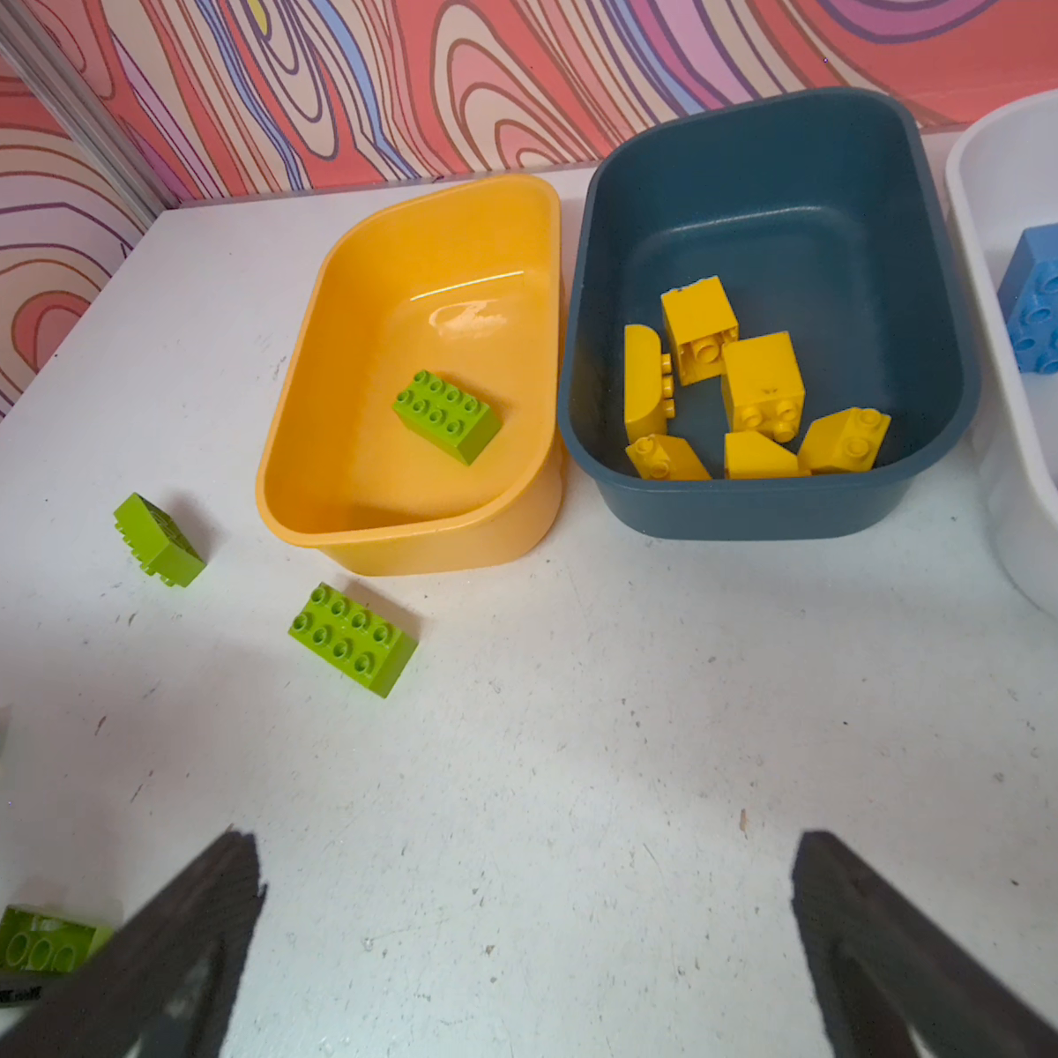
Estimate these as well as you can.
If the hand sits mid-frame, which side of it, left or right, has less room to spare because of the yellow lego seen at (701, 321)?
right
Which half of the photo, right or left, would you crop off to keep the yellow lego seen at (701, 321)?
left
